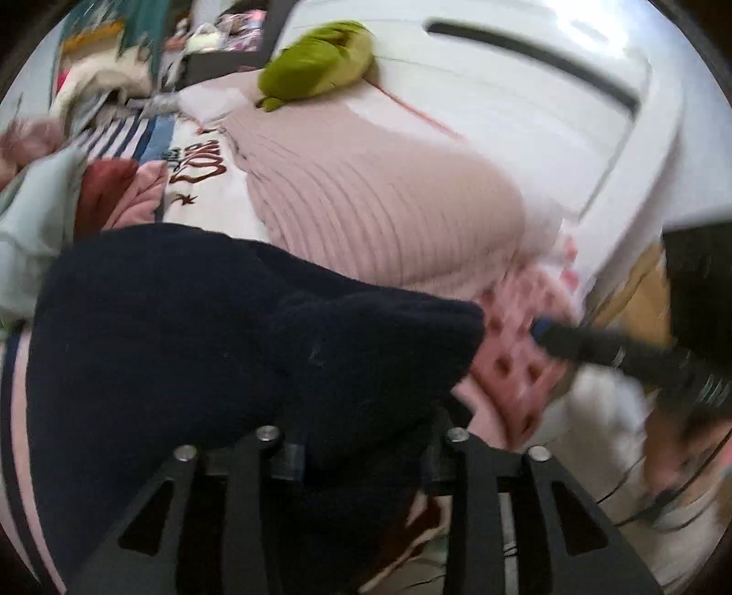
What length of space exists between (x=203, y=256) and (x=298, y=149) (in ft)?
0.783

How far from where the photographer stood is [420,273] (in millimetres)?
232

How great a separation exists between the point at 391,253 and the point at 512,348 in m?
0.150

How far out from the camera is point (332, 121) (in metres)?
0.422

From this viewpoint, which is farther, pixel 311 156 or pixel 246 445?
pixel 311 156

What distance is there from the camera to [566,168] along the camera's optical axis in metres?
0.366

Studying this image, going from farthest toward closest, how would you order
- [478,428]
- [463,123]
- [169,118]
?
[169,118] → [463,123] → [478,428]

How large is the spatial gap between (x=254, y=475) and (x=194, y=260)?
5.51 inches

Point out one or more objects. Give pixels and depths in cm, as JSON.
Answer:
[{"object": "dark navy fleece garment", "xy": [206, 321], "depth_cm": 12.9}, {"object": "messy bed", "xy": [389, 215], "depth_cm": 22.7}, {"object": "white cloth", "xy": [197, 160], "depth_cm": 39.5}]

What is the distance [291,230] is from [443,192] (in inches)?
5.95

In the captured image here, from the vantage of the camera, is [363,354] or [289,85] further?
[289,85]

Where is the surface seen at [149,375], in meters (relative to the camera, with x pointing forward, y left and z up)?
(0.104, 0.104, -0.032)

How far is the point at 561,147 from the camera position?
0.356 metres

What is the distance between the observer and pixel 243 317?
0.133 m

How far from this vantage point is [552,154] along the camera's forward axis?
0.374m

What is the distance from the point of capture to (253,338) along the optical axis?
12.9 cm

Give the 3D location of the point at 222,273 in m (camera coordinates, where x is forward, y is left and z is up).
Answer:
(0.145, 0.081, 0.020)

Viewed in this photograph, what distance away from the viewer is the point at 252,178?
13.37 inches
